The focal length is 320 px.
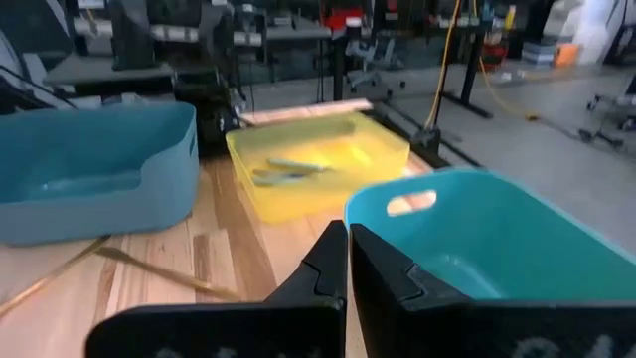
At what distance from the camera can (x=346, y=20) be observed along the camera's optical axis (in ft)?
7.44

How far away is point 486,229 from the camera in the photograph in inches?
13.97

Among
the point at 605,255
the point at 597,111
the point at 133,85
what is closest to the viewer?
the point at 605,255

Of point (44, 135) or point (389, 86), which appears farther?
point (389, 86)

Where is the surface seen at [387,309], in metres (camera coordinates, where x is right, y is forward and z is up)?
(0.013, 0.066, -0.027)

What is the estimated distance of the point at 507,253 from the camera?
33.5cm

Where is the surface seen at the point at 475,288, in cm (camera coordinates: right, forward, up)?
(16.7, 35.4, -12.2)

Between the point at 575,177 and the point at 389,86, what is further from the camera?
the point at 389,86

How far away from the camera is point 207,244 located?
1.371ft

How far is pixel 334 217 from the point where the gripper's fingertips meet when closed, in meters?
0.36

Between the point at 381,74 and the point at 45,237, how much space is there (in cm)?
359.6

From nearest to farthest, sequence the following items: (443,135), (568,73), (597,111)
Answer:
(443,135), (597,111), (568,73)

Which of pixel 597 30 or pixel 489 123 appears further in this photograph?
pixel 597 30

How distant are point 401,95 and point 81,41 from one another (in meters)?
3.42

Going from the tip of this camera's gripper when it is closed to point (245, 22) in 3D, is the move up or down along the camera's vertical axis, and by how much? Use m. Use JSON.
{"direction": "up", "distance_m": 0.193}

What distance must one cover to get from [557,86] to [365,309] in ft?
15.73

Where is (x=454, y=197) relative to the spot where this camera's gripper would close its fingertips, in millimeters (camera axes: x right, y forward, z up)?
(134, 247, -2)

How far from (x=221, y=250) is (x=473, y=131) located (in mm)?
2767

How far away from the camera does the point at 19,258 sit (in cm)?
39.4

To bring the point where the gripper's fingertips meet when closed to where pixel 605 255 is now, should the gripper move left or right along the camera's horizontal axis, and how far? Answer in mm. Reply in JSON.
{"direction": "right", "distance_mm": 210}

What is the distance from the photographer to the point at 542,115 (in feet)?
10.01

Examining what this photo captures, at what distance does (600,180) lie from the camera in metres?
2.15

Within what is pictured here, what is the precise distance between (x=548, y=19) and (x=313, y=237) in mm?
5541

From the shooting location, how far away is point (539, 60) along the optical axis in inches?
170.26

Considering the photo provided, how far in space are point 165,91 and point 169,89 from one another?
0.01 metres

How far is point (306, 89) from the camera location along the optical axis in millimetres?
3479

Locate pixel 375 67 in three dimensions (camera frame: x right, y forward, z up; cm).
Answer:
(56.1, 355.9, 123.1)
